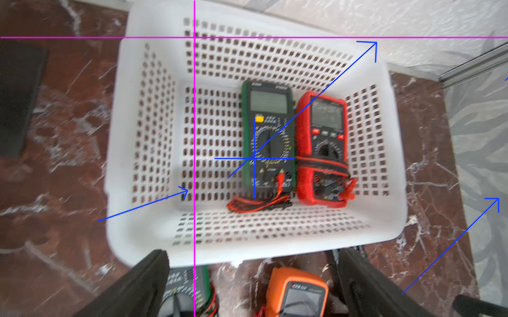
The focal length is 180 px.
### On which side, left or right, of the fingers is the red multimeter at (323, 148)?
right

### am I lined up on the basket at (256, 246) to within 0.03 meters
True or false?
False

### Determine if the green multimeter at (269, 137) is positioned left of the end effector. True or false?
False

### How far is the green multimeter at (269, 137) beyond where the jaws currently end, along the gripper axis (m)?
0.199

